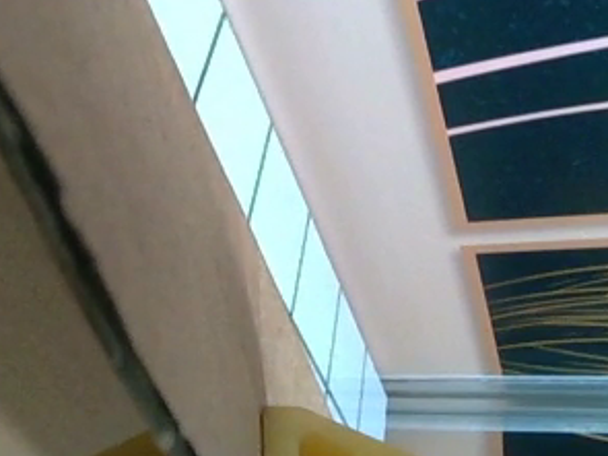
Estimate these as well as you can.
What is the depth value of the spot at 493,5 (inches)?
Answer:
roughly 20.8 in
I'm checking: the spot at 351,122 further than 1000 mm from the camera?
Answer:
no
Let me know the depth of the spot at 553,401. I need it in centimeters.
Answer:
roughly 87.7 cm
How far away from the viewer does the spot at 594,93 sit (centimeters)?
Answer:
roughly 57.8 cm
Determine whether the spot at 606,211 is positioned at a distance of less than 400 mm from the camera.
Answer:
no
